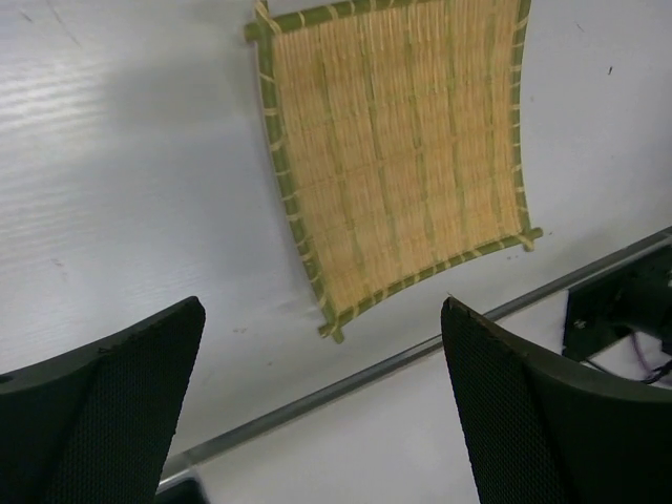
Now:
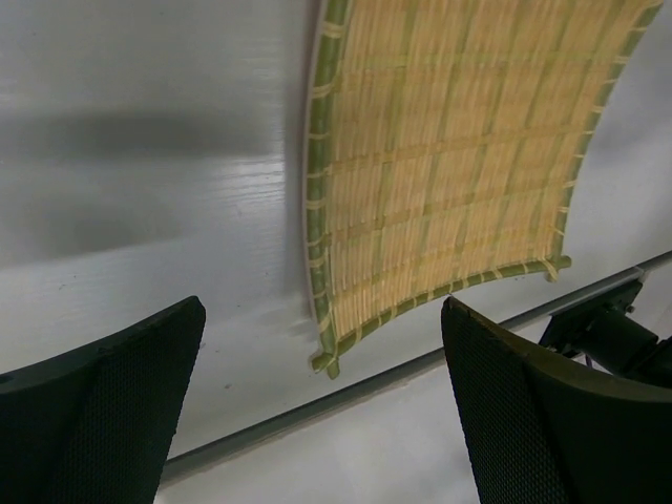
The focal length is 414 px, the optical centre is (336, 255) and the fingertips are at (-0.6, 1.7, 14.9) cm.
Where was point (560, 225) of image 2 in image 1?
[521, 202]
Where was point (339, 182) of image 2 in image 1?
[308, 199]
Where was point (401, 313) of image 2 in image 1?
[392, 293]
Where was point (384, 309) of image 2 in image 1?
[376, 290]
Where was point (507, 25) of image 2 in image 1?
[402, 73]
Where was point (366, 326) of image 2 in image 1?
[362, 304]
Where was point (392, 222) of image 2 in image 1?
[360, 222]
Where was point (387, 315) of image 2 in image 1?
[380, 295]
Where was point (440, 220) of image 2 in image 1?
[404, 216]
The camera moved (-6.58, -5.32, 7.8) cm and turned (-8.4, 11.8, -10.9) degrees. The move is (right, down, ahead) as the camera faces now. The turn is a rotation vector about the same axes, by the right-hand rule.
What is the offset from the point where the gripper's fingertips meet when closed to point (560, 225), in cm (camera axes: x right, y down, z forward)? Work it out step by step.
In image 1: (521, 202)
Lens distortion: small
Without the rotation = (521, 202) rotated by (8.4, -11.8, 10.9) degrees = (441, 172)
Disparity in x = 441 - 560 = -119 px
Pixels from centre = 441 - 336 = 105 px
Depth = (focal length × move right - pixels from centre × move ahead) / disparity = (414 × (-6.58) - 105 × 7.8) / (-119) = (-2724.12 - 819) / (-119) = -3543.12 / (-119) = 29.8 cm
Right of the camera = (x - centre x) × depth / focal length = (560 - 336) × 29.8 / 414 = 16.1 cm
Down from the camera = (y - centre y) × depth / focal length = (225 - 255) × 29.8 / 414 = -2.2 cm
From the fingertips = (right, down, depth) - fingertips = (16.1, -2.2, 29.8) - (-0.6, 1.7, 14.9) = (16.7, -3.9, 14.9) cm
If I closed now, would that point be between the fingertips? no
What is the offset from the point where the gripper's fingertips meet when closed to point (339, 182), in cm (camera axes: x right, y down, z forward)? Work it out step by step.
In image 1: (308, 199)
Lens distortion: small
Without the rotation = (308, 199) rotated by (8.4, -11.8, 10.9) degrees = (236, 119)
Disparity in x = 236 - 339 = -103 px
Pixels from centre = 236 - 336 = -100 px
Depth = (focal length × move right - pixels from centre × move ahead) / disparity = (414 × (-6.58) - (-100) × 7.8) / (-103) = (-2724.12 - (-780)) / (-103) = -1944.12 / (-103) = 18.9 cm
Right of the camera = (x - centre x) × depth / focal length = (339 - 336) × 18.9 / 414 = 0.1 cm
Down from the camera = (y - centre y) × depth / focal length = (182 - 255) × 18.9 / 414 = -3.3 cm
From the fingertips = (right, down, depth) - fingertips = (0.1, -3.3, 18.9) - (-0.6, 1.7, 14.9) = (0.7, -5.0, 4.0) cm
If I closed now, would that point be between the fingertips? no
